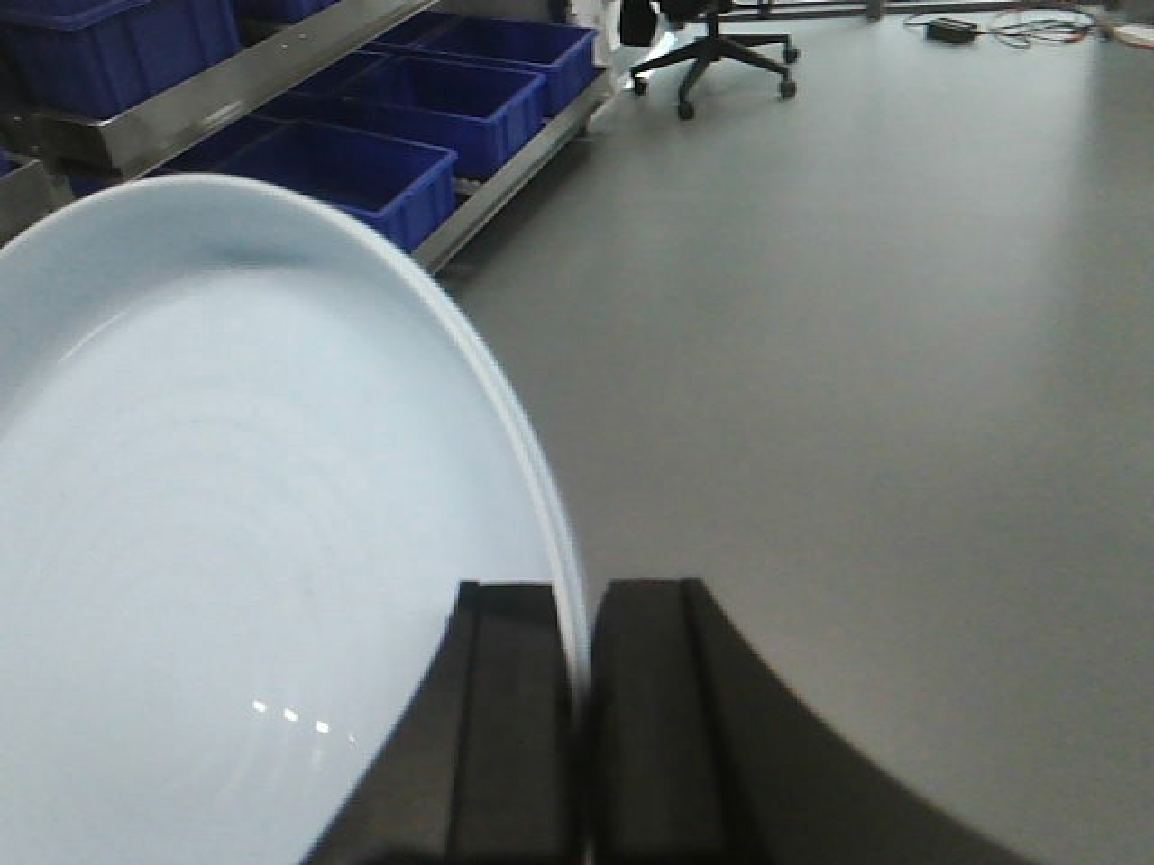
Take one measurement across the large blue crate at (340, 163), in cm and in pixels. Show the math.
Real size ≈ 49.7 cm
Edge pixels: (271, 134), (451, 210)
Size in the image = √((451 - 271)² + (210 - 134)²) = 195 px
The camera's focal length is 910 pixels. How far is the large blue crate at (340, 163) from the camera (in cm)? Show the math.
Distance from the camera = focal length × real size / size in the image = 910 × 49.7 / 195 = 231.9 cm
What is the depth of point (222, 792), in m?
0.163
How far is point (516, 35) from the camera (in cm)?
288.0
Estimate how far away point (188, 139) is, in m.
1.512
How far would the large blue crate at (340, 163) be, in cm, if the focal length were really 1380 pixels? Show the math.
Distance from the camera = focal length × real size / size in the image = 1380 × 49.7 / 195 = 351.7 cm
